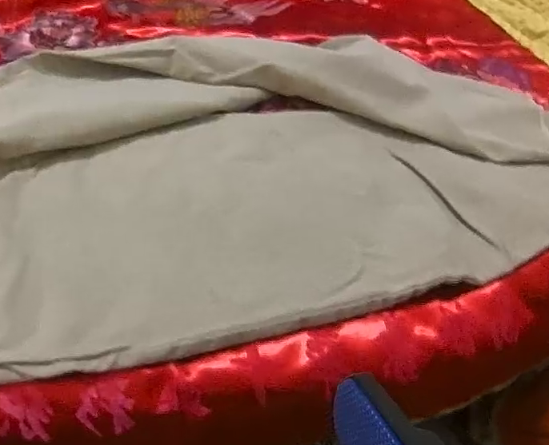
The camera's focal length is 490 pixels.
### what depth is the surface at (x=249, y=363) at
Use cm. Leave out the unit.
28.7

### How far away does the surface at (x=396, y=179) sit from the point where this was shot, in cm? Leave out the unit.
42.5

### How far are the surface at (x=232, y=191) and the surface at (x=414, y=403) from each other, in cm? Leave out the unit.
21.5

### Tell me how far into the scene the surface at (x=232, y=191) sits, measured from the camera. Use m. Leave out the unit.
0.386

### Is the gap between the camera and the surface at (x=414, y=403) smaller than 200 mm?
no

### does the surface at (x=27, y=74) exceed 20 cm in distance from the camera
yes

